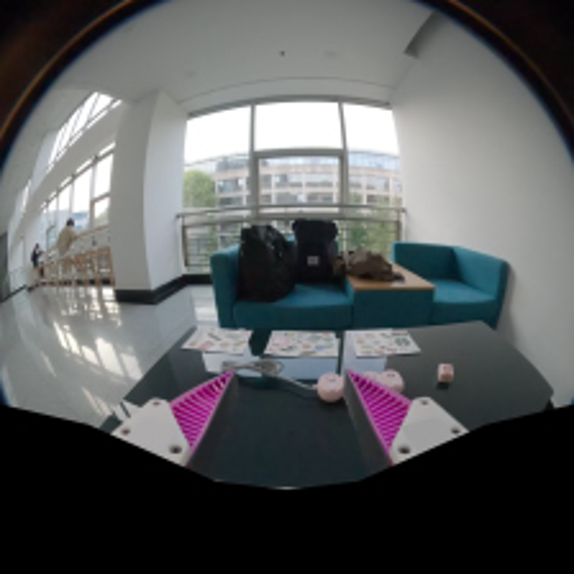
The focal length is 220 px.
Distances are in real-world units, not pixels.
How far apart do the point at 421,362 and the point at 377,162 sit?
3125 mm

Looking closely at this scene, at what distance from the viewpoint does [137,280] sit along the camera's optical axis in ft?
8.21

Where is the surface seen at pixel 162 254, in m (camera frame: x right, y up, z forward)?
(-1.733, 0.435, 2.755)

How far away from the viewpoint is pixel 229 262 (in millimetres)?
1086

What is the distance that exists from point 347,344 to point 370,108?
3632mm

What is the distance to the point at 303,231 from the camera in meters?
1.48

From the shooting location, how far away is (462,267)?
138.6 centimetres

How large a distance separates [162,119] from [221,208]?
1.80 meters

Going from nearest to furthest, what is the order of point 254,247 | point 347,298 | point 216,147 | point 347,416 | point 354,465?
1. point 354,465
2. point 347,416
3. point 254,247
4. point 347,298
5. point 216,147

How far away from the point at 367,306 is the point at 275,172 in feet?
8.87

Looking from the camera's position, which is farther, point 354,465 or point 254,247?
point 254,247

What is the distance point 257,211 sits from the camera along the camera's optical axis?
3.11m

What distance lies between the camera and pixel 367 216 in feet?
9.51

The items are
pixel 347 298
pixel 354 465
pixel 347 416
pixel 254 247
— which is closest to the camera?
pixel 354 465

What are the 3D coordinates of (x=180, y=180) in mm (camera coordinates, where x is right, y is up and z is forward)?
(-1704, 1685, 2996)

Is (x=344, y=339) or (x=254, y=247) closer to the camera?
(x=344, y=339)

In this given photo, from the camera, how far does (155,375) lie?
0.49 metres

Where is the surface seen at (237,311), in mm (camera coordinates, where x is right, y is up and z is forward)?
(-255, -127, 1114)

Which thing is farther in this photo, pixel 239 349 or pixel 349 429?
pixel 239 349

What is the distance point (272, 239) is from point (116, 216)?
2587 mm

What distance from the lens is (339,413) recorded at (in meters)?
0.39

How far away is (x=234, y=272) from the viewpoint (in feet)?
3.73

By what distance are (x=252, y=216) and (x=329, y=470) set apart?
10.528 ft
